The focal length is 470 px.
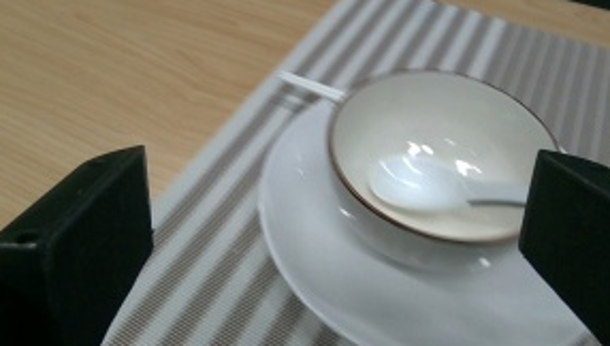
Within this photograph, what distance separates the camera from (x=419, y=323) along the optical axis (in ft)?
0.802

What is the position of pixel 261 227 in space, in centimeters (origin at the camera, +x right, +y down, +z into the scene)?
(-2.7, 3.3, 28.2)

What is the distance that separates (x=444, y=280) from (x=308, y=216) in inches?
3.30

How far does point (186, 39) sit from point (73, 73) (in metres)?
0.097

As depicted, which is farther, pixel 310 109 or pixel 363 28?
pixel 363 28

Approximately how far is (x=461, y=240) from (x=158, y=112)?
9.38 inches

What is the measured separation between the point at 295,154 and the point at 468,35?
219 mm

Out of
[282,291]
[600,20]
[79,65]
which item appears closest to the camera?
[282,291]

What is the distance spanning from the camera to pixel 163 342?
0.238 meters

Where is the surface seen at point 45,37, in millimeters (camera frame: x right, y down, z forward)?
(-231, -121, 398)

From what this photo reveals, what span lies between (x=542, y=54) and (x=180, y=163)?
0.314 meters

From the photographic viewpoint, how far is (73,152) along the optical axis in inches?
12.43

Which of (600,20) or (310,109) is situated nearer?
(310,109)

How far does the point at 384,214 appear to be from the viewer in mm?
206

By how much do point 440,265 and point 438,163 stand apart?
6.0cm

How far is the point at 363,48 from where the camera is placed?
39.6 centimetres

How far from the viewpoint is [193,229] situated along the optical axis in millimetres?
279

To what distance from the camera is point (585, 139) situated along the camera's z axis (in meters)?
0.334

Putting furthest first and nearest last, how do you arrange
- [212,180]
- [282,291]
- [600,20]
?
[600,20]
[212,180]
[282,291]

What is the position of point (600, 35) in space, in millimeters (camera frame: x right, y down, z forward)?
(264, -123, 416)

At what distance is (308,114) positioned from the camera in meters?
0.318

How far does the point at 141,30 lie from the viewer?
1.336 feet

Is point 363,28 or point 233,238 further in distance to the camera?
point 363,28
